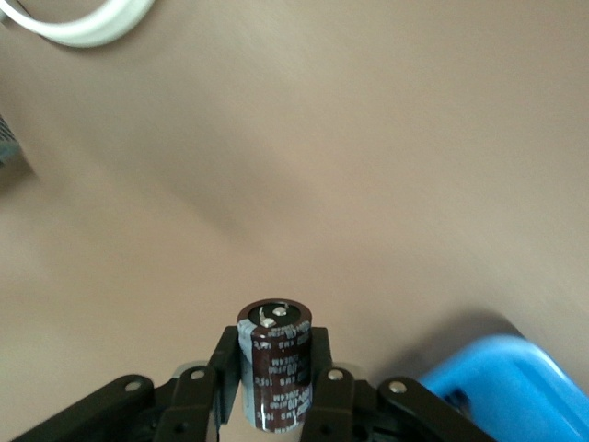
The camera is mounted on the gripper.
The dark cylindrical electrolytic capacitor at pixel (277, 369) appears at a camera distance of 13.2 centimeters.
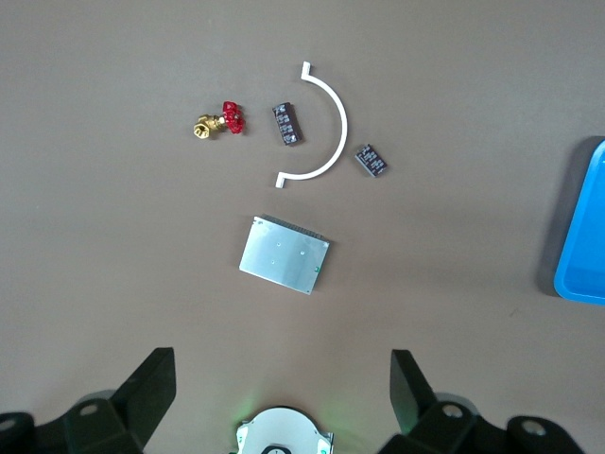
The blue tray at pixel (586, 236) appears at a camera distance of 59.2 centimeters.
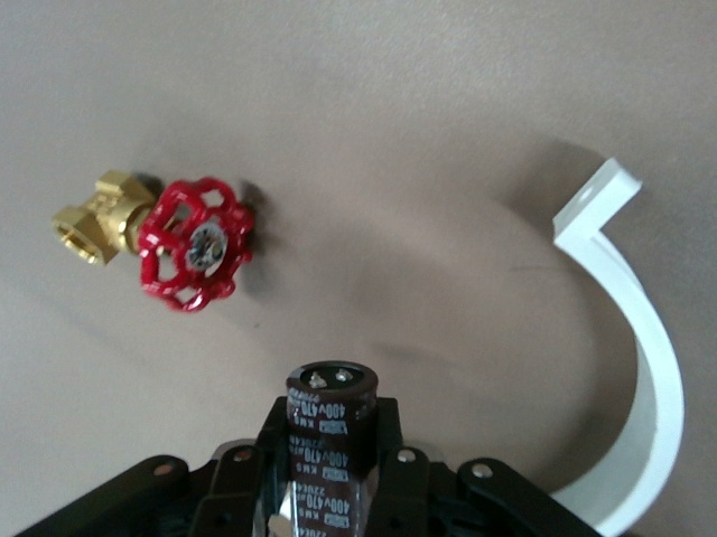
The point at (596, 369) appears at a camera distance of 15.8 centimeters.
